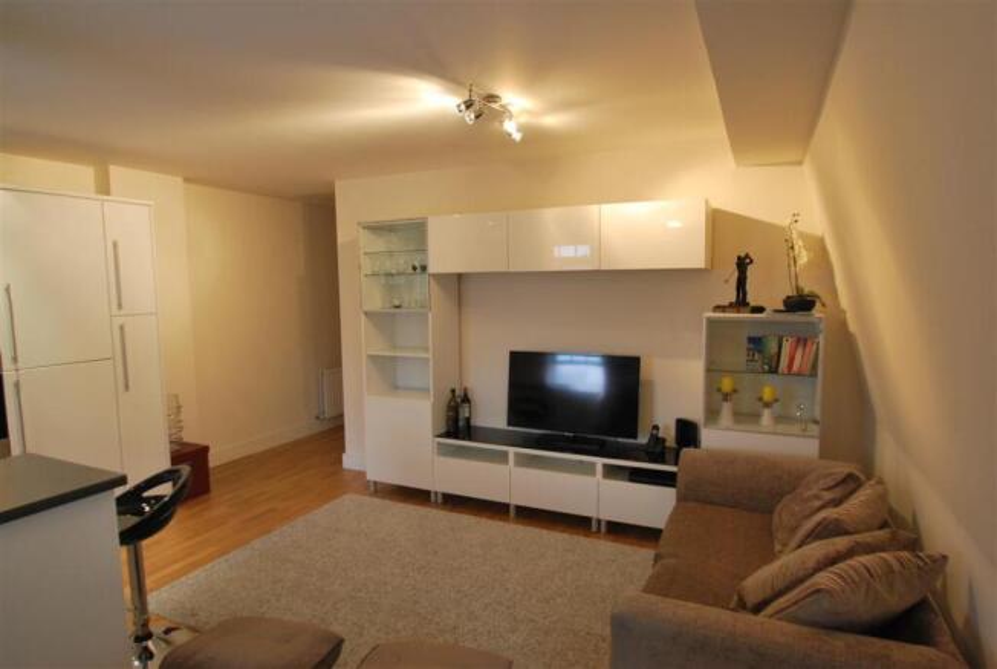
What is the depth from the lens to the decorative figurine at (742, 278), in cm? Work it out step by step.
Opposite edges: (744, 251), (744, 312)
Real size across the view ≈ 35.3 cm
Size in the image = 312 − 251 = 61 px
Focal length ≈ 530 px
Depth = focal length × real size / size in the image = 530 × 35.3 / 61 = 306.7 cm
